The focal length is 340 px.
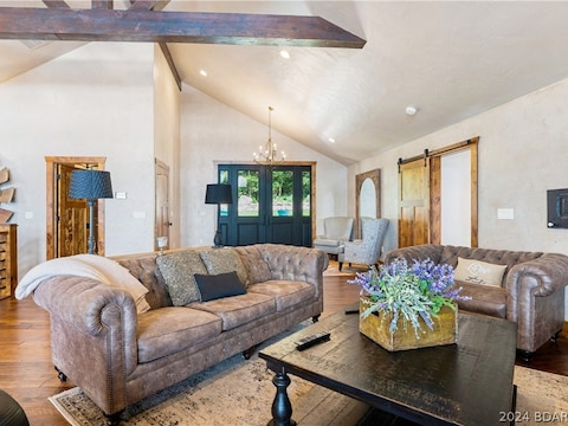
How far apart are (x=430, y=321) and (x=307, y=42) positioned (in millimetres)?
2817

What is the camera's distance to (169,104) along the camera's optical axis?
21.9 ft

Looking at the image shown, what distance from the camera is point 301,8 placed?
3.52 m

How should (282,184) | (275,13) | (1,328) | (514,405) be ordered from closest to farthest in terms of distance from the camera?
(514,405) → (1,328) → (275,13) → (282,184)

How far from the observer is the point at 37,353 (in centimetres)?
268

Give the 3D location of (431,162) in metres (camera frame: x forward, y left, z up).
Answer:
(5.11, -2.18, 0.75)

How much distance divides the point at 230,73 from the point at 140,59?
5.07 ft

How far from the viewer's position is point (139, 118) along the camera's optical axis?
17.3 ft

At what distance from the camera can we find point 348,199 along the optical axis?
27.7 ft

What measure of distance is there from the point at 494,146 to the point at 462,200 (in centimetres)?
196

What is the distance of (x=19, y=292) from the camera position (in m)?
2.08

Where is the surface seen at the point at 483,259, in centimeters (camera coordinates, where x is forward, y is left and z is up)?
(360, -207, -49)

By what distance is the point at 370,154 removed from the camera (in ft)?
23.1

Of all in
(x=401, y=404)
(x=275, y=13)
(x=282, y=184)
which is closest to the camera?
(x=401, y=404)

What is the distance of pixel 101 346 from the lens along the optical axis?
174 cm

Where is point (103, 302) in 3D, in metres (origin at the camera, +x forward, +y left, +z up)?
(1.70, 0.93, -0.46)

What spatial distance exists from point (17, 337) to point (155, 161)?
319 cm

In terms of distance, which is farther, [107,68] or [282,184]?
[282,184]

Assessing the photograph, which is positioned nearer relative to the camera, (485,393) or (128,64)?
(485,393)

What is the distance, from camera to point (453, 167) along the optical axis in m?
5.64

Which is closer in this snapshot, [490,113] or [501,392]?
[501,392]

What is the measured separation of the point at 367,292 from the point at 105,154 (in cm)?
484

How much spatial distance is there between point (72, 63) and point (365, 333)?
229 inches
